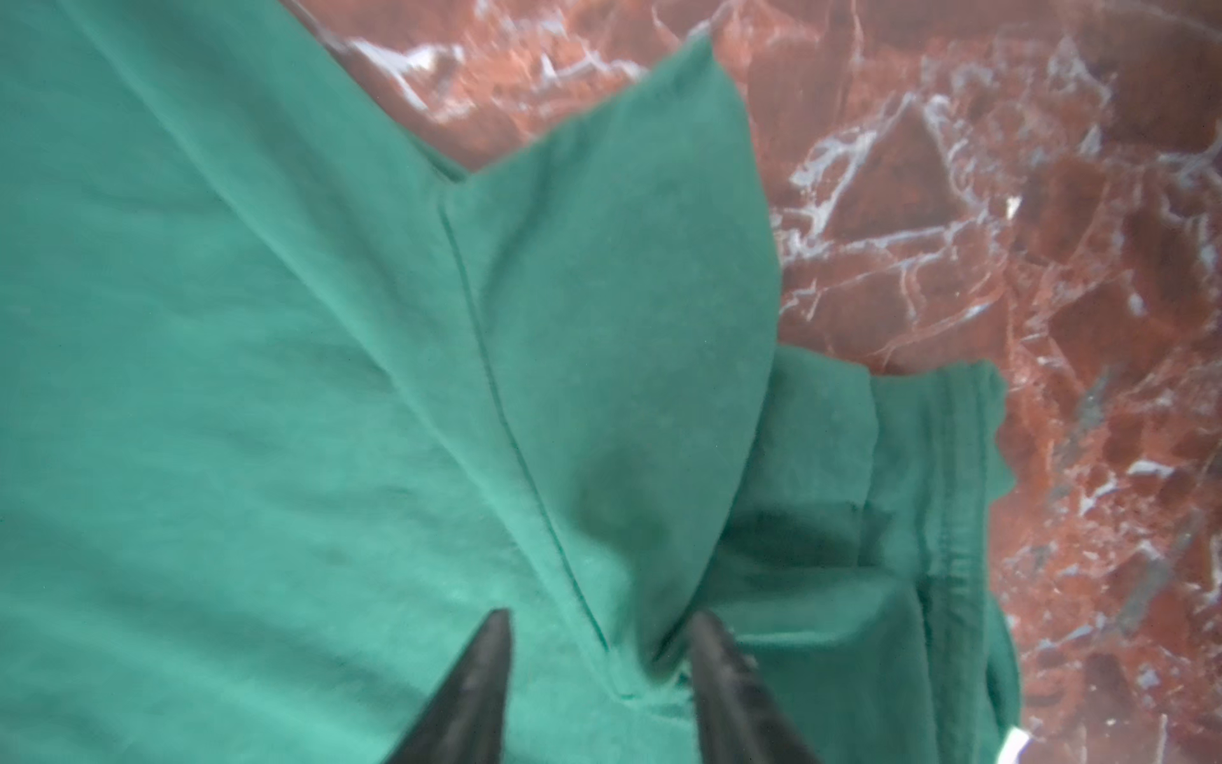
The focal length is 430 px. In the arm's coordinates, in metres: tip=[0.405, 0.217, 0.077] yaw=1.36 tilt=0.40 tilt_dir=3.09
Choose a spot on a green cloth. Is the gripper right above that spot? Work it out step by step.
Green cloth: at (388, 393)
Spot straight below the gripper: (603, 520)
Offset right in the picture ≈ -0.074 m
Offset up in the picture ≈ 0.043 m
Picture right, in the arm's axes = (cos(yaw), sin(yaw)) = (cos(1.36), sin(1.36)) = (0.209, 0.978)
Picture up, in the arm's axes = (-sin(yaw), cos(yaw)) = (-0.978, 0.209)
Move = offset right · picture right + offset up · picture up = -0.074 · (0.209, 0.978) + 0.043 · (-0.978, 0.209) = (-0.058, -0.063) m
Target = tip + move = (0.405, 0.217) + (-0.058, -0.063) = (0.347, 0.154) m
Length of the move = √((-0.058)² + (-0.063)²) = 0.086 m
Lined up (within 0.02 m)? 0.086 ≥ 0.02, so no
